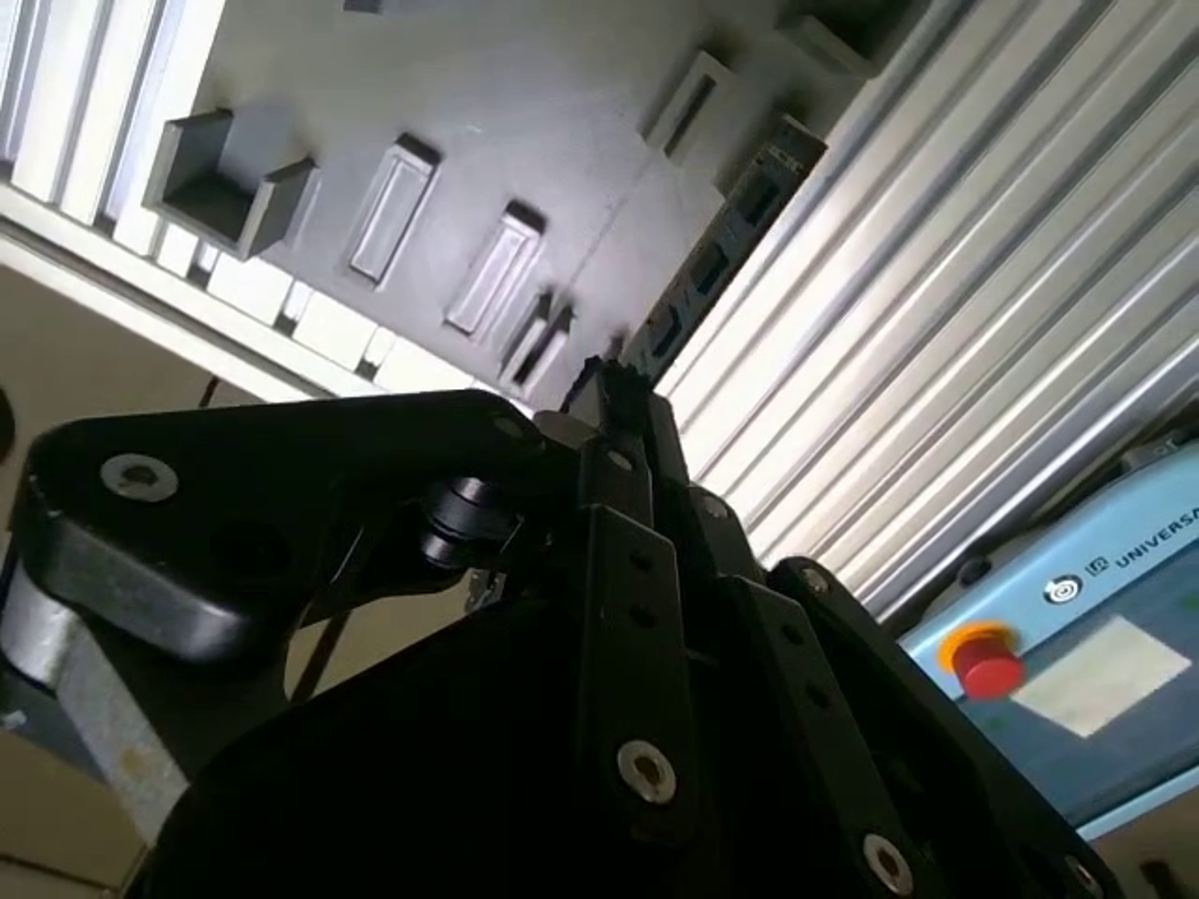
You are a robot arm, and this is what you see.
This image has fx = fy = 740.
Prompt: Numbering the items starting from the image's right edge, which gets number 1, the red button at (988, 660) or the ram?
Response: The red button

Prompt: From the camera's view, is the claim 'the ram is not right of the red button at (988, 660)' mistaken?
Response: No

Prompt: If the blue box at (1096, 590) were pushed a little toward the left edge of the frame, would it get farther from the centre?
Response: No

